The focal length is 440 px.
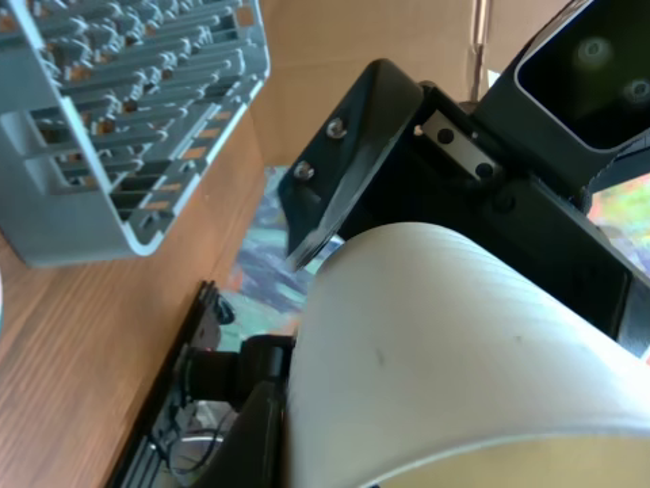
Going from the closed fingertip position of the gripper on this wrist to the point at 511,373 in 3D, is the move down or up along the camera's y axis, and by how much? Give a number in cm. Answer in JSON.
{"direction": "up", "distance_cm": 1.7}

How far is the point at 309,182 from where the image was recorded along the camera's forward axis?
0.498ft

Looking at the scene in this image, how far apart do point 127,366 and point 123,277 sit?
98 millimetres

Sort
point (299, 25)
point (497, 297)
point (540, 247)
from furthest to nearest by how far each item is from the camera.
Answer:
point (299, 25)
point (540, 247)
point (497, 297)

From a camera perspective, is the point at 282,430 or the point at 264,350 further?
the point at 264,350

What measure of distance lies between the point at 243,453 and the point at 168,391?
491mm

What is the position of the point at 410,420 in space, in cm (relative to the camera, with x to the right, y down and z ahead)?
(1.1, 2.3, 5.8)

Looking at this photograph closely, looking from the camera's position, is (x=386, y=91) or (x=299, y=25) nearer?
(x=386, y=91)

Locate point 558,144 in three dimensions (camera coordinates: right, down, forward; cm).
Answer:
(8.1, -3.5, 16.0)

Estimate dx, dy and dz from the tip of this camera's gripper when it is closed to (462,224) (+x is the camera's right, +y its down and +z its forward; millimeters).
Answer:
(63, -42, 84)

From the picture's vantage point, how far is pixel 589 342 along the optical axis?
0.228ft

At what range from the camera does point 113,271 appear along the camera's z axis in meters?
0.45

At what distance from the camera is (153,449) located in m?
0.47

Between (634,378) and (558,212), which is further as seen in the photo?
(558,212)

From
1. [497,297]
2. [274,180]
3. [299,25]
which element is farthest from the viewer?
[274,180]

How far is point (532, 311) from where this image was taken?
0.08 m

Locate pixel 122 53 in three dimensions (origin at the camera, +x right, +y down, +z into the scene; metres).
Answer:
(-0.212, -0.200, 0.442)

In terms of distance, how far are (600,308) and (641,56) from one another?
8.2 cm

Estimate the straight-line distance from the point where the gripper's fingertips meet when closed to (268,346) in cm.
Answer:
42.4

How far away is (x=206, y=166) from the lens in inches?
18.06

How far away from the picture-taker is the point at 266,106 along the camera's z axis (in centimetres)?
89.7

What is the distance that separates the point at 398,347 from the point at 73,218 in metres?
0.31

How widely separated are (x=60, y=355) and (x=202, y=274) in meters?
0.29

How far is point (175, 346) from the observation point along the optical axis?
0.56 metres

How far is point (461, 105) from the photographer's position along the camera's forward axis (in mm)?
180

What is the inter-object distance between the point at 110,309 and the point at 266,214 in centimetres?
54.8

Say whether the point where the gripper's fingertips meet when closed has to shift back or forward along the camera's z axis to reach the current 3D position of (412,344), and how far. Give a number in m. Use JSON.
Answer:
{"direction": "back", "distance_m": 0.021}
